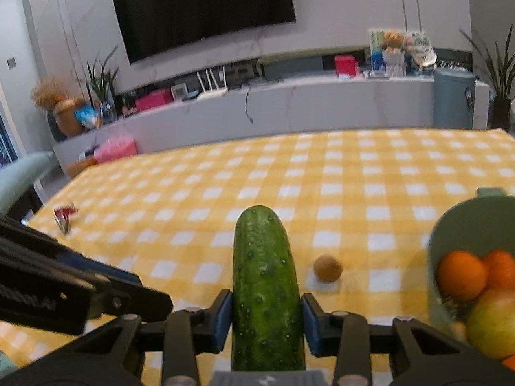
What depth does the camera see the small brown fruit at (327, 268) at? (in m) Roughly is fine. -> 0.28 m
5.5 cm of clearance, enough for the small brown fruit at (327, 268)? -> Yep
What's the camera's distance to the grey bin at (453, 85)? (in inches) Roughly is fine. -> 46 in
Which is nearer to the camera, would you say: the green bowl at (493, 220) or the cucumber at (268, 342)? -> The cucumber
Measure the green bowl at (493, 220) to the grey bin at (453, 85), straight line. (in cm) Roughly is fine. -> 142 cm
